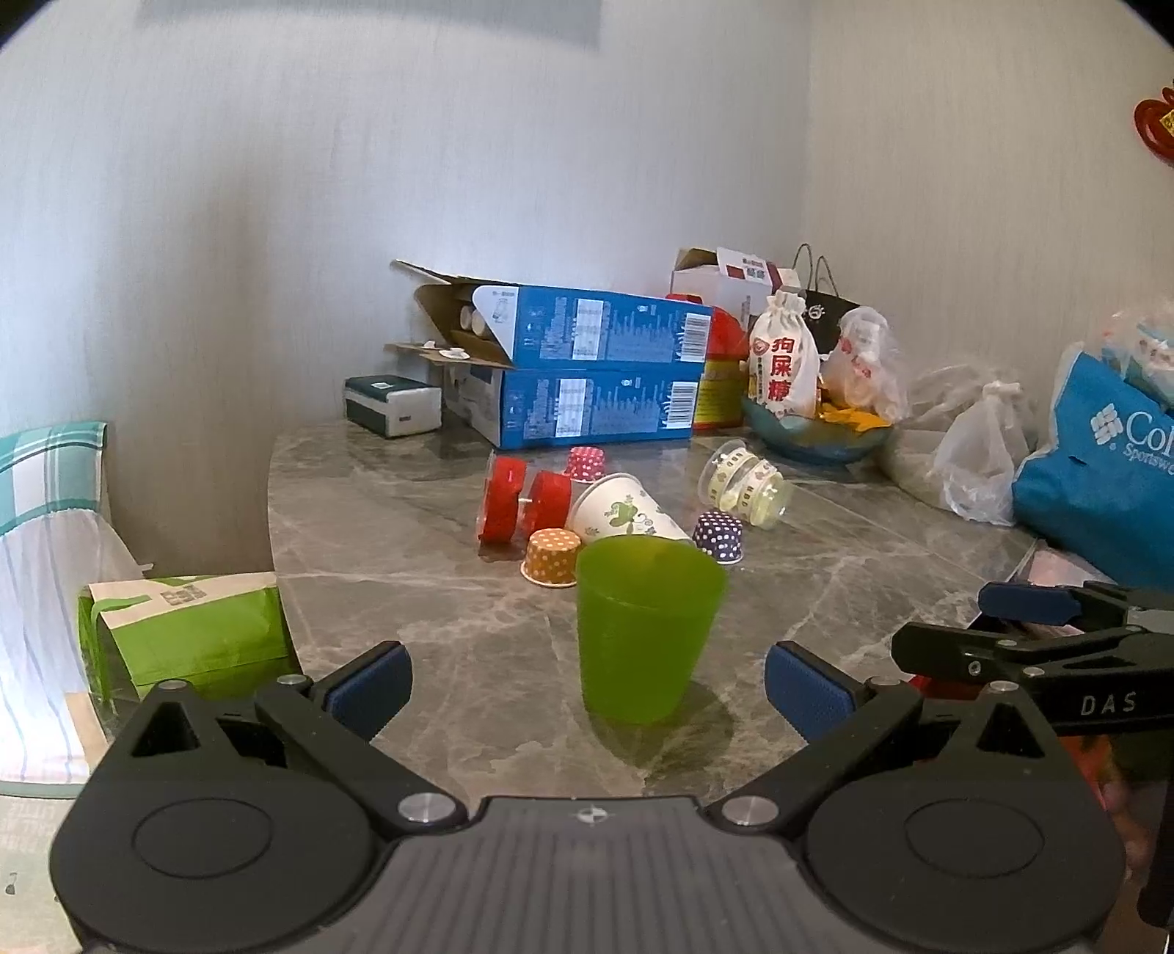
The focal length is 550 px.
toward the blue bowl @ 808,442, the camera-relative depth direction for the white paper cup @ 617,505: farther
Which way the white paper cup @ 617,505 moves to reach the blue bowl @ 808,442, left or right in the image: right.
toward the blue bowl @ 808,442, the camera-relative depth direction for the green plastic cup @ 674,581: farther
